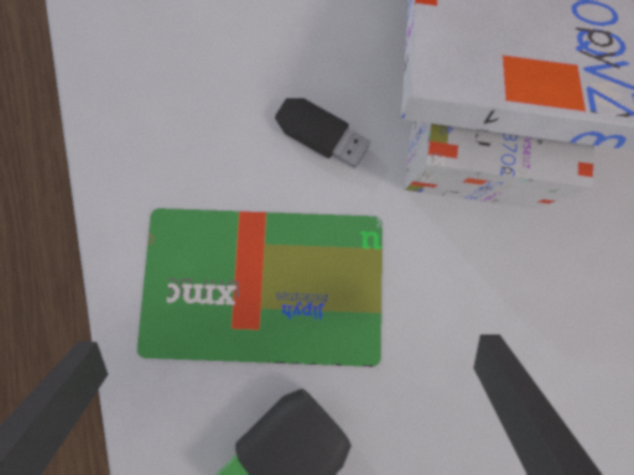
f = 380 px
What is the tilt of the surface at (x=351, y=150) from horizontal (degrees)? 0
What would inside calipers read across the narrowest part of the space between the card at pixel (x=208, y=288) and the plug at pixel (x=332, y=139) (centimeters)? 1.7
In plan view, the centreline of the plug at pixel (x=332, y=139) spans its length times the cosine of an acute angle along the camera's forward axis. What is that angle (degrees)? 60
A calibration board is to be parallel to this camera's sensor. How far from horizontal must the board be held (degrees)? 8
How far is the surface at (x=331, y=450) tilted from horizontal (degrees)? 12
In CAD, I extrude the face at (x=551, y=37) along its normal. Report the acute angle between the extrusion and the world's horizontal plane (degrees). 75
